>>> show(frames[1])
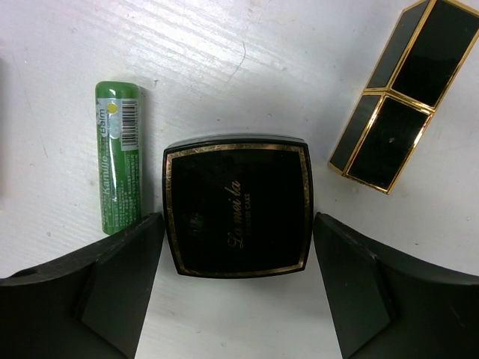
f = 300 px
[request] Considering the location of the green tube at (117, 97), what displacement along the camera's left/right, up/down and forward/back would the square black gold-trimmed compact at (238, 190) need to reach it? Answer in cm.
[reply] 5.0 to the left, 3.8 up, 0.8 back
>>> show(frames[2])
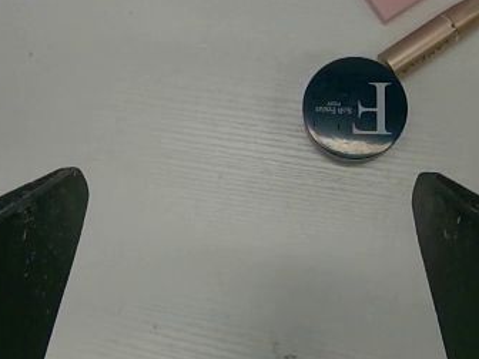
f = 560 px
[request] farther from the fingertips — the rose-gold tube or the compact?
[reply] rose-gold tube
